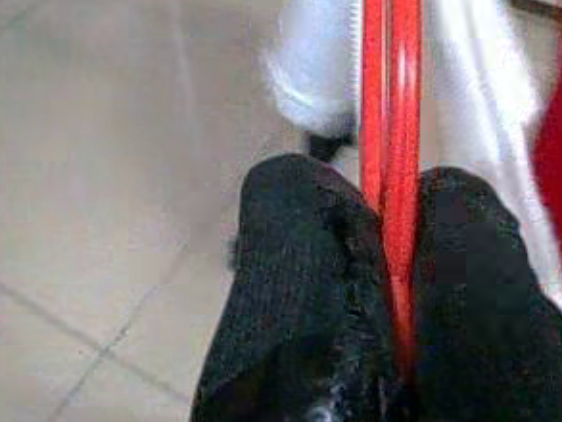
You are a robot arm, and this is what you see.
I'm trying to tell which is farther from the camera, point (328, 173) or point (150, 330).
point (150, 330)

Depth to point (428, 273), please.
7.5 cm

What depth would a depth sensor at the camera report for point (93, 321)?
98.2 cm

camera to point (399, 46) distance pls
8.3 cm

